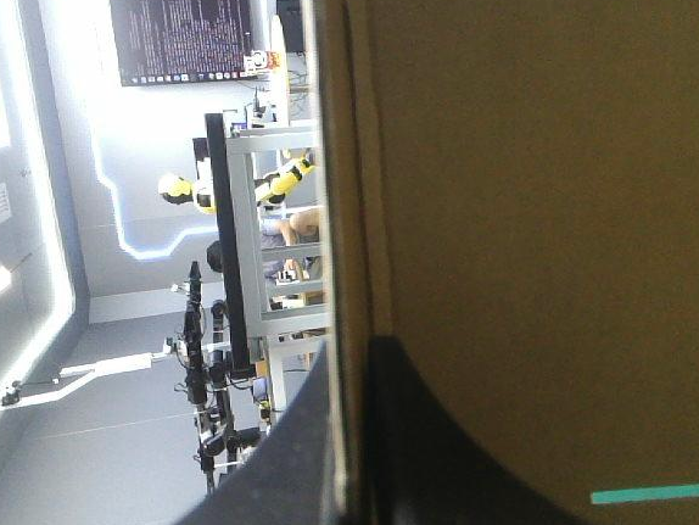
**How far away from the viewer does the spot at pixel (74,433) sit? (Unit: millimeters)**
2868 mm

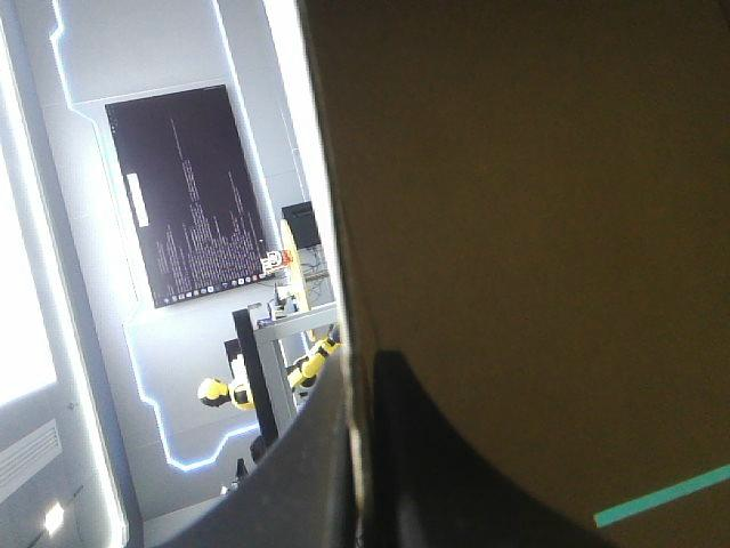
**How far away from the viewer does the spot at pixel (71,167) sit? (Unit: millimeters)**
3214 mm

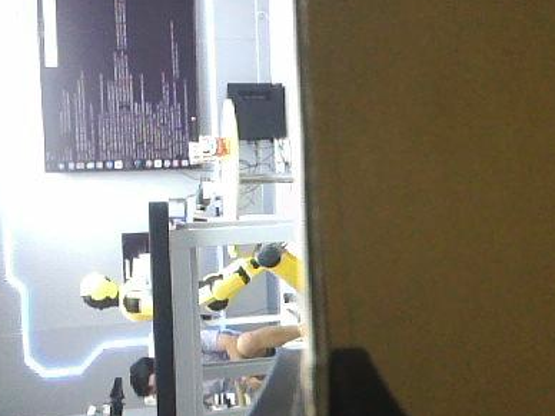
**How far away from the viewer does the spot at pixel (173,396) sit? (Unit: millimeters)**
1431 mm

